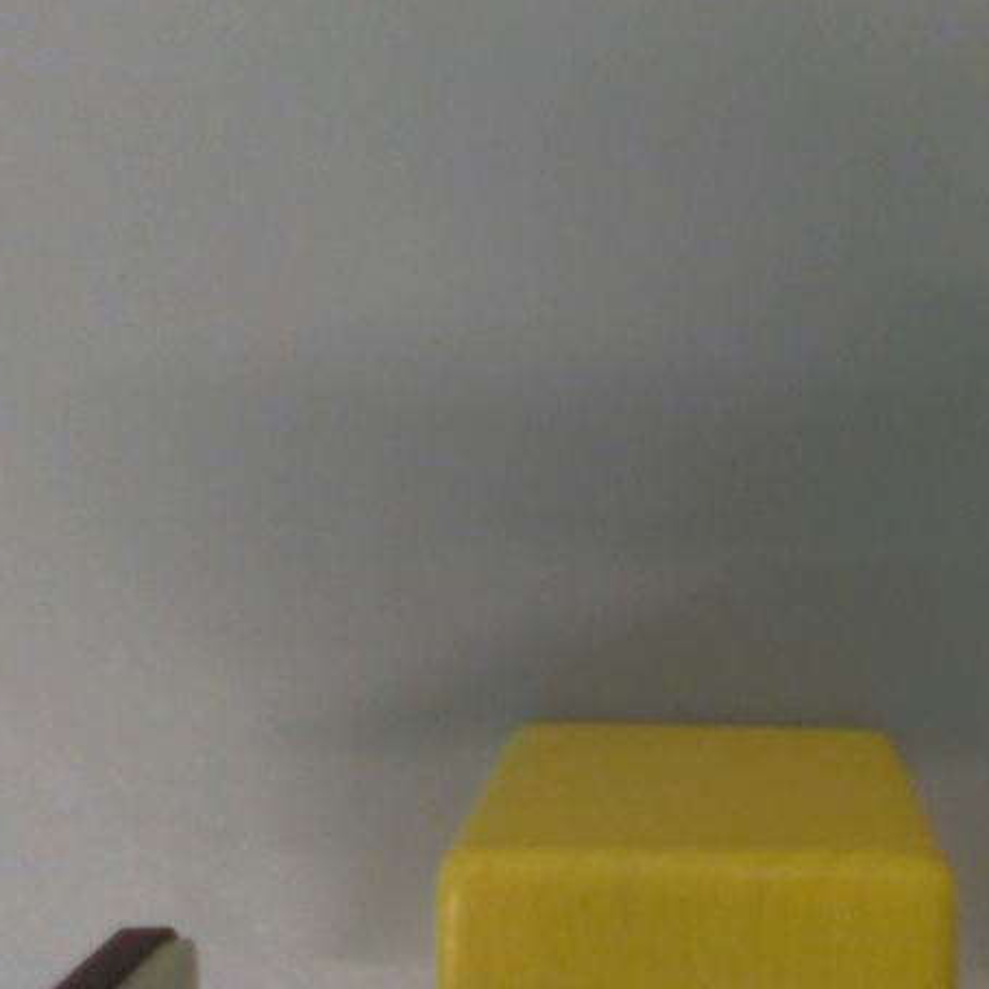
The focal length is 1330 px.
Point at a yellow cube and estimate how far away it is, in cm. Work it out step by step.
Position in the image: (696, 859)
Edges: (447, 856), (942, 856)
Span in the image = 942 − 447 = 495 px
Real span ≈ 4.3 cm
Distance = focal length × real span / span in the image = 1330 × 4.3 / 495 = 11.6 cm
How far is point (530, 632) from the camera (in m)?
0.154
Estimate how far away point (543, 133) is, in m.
0.147
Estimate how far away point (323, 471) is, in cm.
15.3
